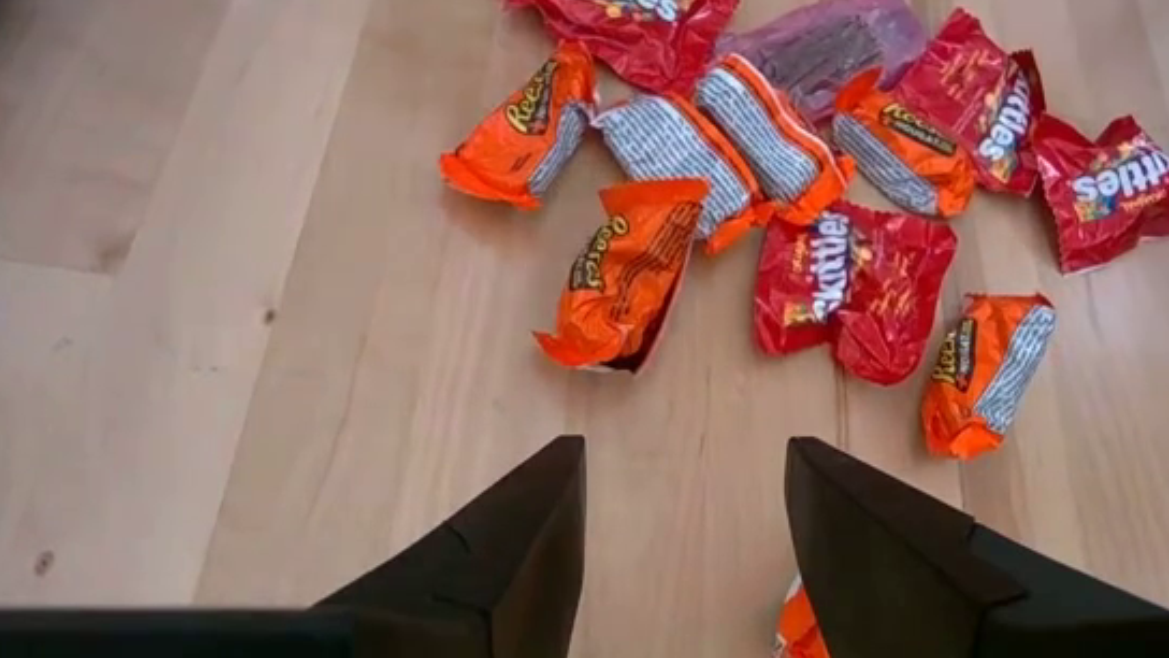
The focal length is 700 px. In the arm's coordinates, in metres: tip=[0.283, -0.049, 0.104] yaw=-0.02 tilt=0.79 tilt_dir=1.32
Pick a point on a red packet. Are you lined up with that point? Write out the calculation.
Red packet: at (1114, 190)
Spot straight below the gripper: (589, 558)
Offset right in the image ≈ 0.214 m
Offset up in the image ≈ 0.150 m
Image right, in the arm's axes = (cos(yaw), sin(yaw)) = (cos(-0.02), sin(-0.02)) = (1.000, -0.020)
Image up, in the arm's axes = (-sin(yaw), cos(yaw)) = (0.020, 1.000)
Move = offset right × image right + offset up × image up = 0.214 × (1.000, -0.020) + 0.150 × (0.020, 1.000) = (0.217, 0.146) m
Target = tip + move = (0.283, -0.049) + (0.217, 0.146) = (0.500, 0.097) m
Distance to move = √(0.217² + 0.146²) = 0.262 m
Lined up (within 0.02 m)? 0.262 ≥ 0.02, so no
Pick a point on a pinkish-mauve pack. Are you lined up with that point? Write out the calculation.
Pinkish-mauve pack: at (856, 31)
Spot straight below the gripper: (589, 558)
Offset right in the image ≈ 0.112 m
Offset up in the image ≈ 0.228 m
Image right, in the arm's axes = (cos(yaw), sin(yaw)) = (cos(-0.02), sin(-0.02)) = (1.000, -0.020)
Image up, in the arm's axes = (-sin(yaw), cos(yaw)) = (0.020, 1.000)
Move = offset right × image right + offset up × image up = 0.112 × (1.000, -0.020) + 0.228 × (0.020, 1.000) = (0.117, 0.226) m
Target = tip + move = (0.283, -0.049) + (0.117, 0.226) = (0.400, 0.177) m
Distance to move = √(0.117² + 0.226²) = 0.254 m
Lined up (within 0.02 m)? 0.254 ≥ 0.02, so no
